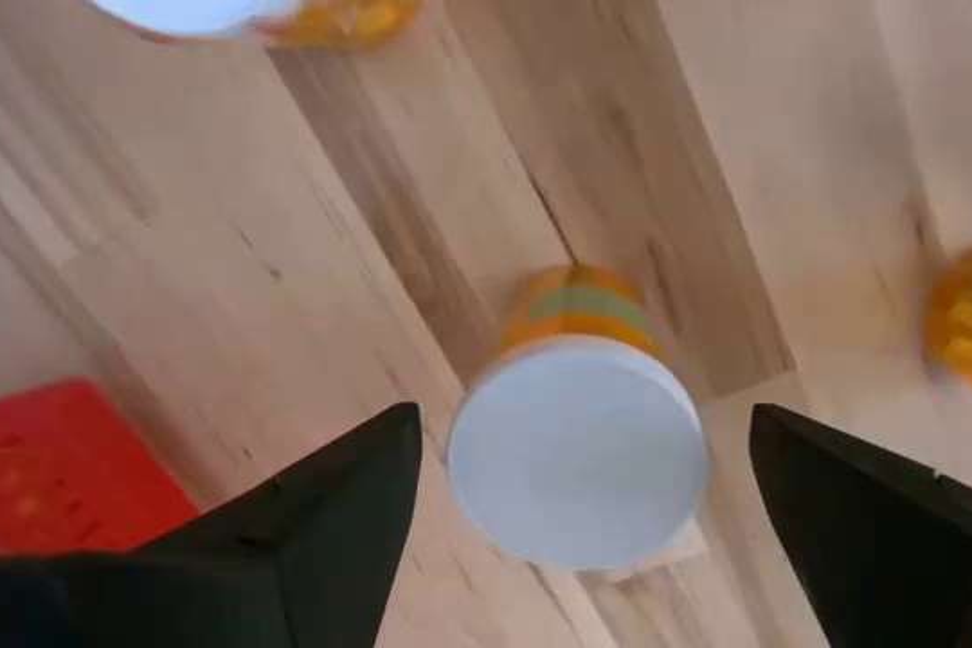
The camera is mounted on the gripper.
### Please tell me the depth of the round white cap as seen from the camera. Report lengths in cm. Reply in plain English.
I'd say 9.8 centimetres.

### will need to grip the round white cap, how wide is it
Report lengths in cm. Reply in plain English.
4.4 centimetres, roughly.

